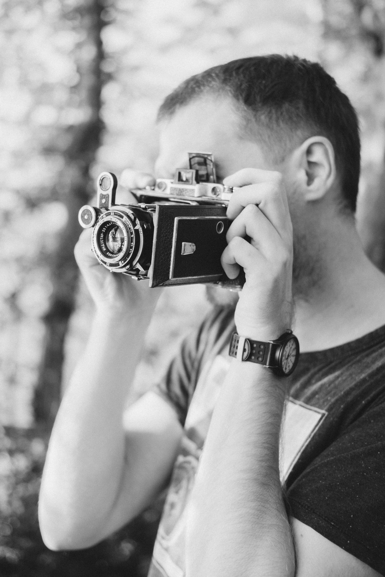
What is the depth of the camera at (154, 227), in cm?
78.7
